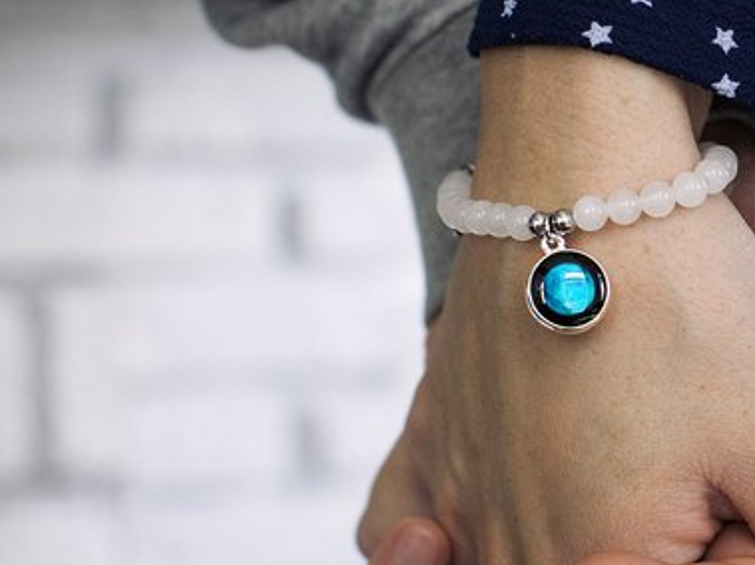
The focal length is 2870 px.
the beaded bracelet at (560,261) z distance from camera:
0.63 meters.
